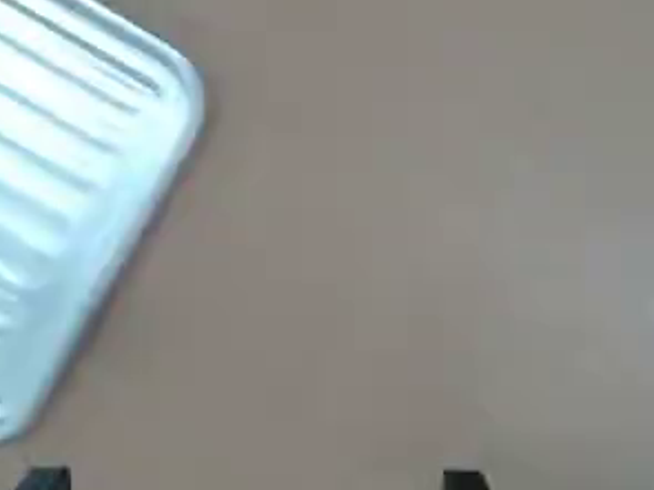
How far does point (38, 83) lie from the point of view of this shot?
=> That's 14.9 inches.
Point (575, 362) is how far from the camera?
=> Roughly 16.0 inches from the viewpoint.
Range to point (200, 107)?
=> That's 14.9 inches.
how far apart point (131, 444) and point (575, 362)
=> About 8.2 inches, straight-line.
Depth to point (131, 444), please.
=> 15.5 inches from the camera.
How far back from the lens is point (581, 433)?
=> It's 16.1 inches away.
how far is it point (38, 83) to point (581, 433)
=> About 11.7 inches.
